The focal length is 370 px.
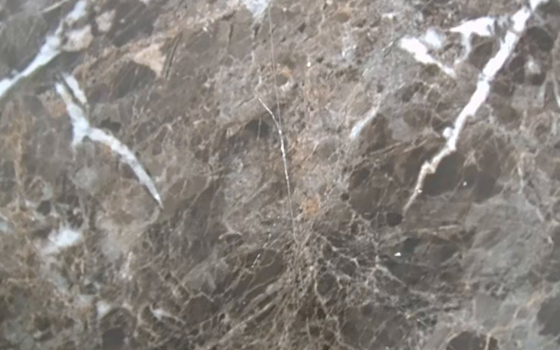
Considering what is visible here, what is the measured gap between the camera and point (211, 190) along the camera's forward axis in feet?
0.495

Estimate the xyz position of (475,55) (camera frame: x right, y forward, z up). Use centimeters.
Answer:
(8.6, 16.1, 4.9)

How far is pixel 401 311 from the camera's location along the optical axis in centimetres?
12.8

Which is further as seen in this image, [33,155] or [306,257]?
[33,155]

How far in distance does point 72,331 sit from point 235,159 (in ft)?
0.280

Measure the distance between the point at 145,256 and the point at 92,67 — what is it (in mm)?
84

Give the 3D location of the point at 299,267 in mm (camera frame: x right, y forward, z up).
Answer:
(8, 137, -34)

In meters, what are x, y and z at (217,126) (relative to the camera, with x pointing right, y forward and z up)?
(-0.025, 0.160, 0.018)

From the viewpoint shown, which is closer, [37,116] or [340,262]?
[340,262]

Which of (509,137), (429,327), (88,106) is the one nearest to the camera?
(429,327)

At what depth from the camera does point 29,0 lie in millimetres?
190

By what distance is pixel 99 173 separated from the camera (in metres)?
0.157

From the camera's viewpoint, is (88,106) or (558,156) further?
(88,106)

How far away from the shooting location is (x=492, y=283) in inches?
5.07

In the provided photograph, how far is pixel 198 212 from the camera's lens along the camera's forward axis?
0.148m

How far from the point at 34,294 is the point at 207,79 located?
104 mm

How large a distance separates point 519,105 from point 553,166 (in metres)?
0.028

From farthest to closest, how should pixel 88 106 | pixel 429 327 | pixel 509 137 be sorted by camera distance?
pixel 88 106 > pixel 509 137 > pixel 429 327

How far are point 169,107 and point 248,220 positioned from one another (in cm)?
5.8

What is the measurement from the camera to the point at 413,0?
0.569ft

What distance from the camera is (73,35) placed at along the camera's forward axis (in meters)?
0.181

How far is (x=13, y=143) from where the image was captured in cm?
16.5

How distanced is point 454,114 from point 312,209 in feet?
0.235
